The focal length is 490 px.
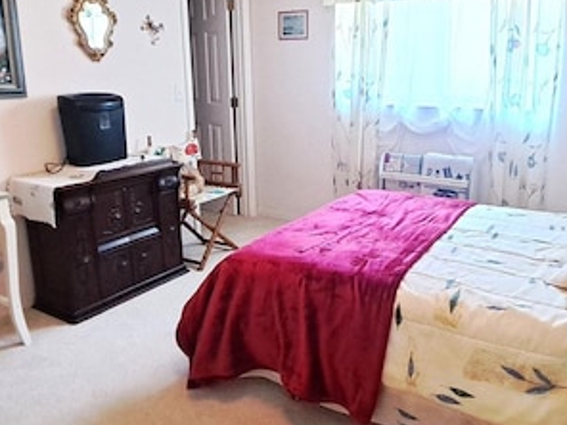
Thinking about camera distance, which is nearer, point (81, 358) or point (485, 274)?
point (485, 274)

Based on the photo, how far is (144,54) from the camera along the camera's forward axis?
139 inches

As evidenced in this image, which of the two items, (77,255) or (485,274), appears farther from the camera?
(77,255)

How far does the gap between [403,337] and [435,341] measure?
12 cm

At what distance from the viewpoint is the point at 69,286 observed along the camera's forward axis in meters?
2.88

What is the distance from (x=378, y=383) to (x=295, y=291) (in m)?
0.45

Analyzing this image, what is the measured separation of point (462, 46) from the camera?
11.0 feet

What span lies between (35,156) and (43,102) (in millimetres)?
318

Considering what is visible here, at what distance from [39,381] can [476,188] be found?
2.95m

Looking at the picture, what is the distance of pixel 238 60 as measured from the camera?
4350mm

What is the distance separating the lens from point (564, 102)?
307 centimetres

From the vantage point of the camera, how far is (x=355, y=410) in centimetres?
179

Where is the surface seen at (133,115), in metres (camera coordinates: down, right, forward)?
(-0.69, -1.03, 3.54)

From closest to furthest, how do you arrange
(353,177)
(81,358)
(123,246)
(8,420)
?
(8,420) < (81,358) < (123,246) < (353,177)

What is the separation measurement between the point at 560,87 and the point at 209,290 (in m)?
2.62

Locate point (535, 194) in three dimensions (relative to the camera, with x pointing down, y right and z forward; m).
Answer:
(-0.13, 1.79, 3.25)

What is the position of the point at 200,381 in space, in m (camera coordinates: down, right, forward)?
(0.73, -0.34, 2.22)

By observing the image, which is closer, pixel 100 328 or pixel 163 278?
pixel 100 328

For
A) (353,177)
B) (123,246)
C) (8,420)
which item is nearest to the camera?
(8,420)

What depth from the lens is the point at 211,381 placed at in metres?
2.24

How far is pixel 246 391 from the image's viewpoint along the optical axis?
2.21 metres

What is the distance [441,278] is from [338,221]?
0.77 meters

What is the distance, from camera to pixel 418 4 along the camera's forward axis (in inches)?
135
